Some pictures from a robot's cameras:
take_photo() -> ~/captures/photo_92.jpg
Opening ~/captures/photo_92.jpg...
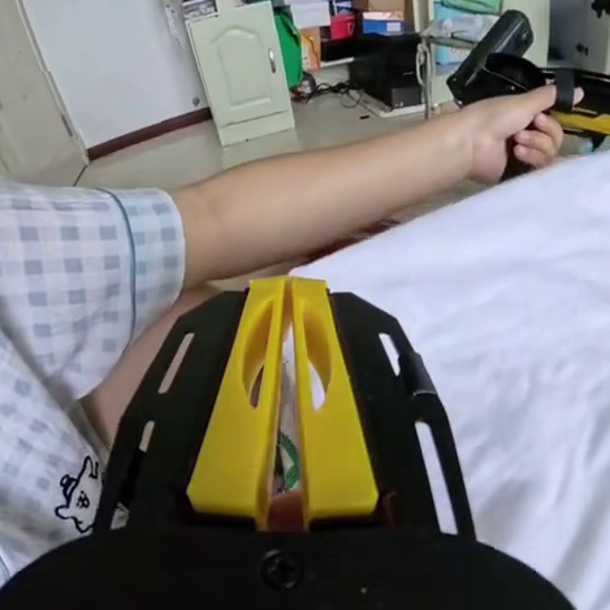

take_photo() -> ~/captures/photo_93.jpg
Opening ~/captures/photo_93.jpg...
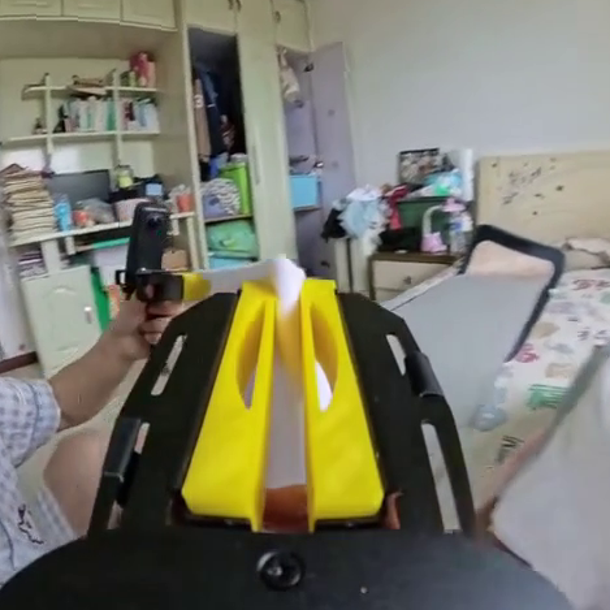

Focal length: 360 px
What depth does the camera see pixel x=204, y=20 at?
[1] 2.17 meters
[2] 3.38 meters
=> 1
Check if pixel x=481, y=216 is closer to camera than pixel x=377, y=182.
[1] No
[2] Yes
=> 2
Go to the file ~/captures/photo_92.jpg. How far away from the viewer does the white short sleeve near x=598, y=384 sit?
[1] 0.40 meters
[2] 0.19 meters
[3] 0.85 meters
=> 2
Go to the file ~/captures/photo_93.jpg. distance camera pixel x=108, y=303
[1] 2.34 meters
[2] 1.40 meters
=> 1
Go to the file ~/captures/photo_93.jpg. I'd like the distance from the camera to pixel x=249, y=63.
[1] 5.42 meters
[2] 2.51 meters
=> 2
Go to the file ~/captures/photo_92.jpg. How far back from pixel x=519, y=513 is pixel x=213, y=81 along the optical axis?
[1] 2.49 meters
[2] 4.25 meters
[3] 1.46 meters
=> 3
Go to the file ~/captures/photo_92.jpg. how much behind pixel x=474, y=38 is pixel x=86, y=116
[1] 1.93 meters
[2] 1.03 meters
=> 2
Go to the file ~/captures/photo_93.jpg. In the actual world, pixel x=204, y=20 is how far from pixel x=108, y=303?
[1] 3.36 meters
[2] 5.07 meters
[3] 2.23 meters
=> 3
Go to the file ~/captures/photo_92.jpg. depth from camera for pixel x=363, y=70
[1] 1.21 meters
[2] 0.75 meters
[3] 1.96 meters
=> 3
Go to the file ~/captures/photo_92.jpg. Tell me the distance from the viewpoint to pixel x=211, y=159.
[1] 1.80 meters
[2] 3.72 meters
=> 1
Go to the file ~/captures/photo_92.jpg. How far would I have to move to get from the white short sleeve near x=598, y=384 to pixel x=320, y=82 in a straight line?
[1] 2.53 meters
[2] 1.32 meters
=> 1
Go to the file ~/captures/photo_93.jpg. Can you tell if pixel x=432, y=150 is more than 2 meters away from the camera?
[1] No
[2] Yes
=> 2
